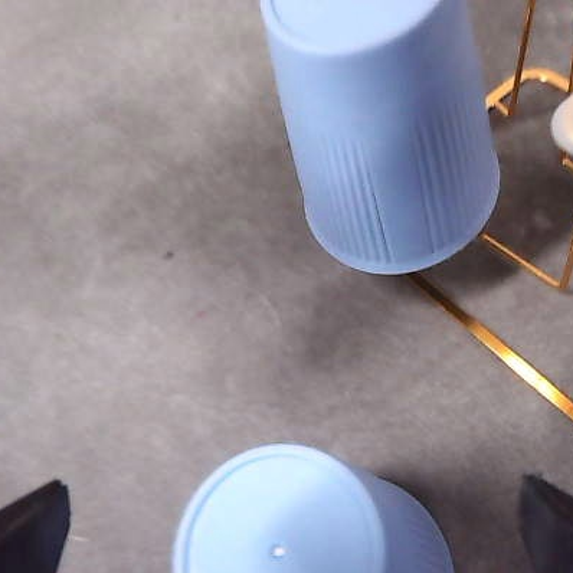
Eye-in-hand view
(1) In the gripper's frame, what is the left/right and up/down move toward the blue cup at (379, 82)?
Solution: It's 23mm right and 74mm up in the gripper's frame.
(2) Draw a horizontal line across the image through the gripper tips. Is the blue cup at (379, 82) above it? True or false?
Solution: True.
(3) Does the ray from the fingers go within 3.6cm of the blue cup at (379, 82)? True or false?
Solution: False.
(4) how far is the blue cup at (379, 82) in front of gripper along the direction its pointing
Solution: Looks like 94mm.
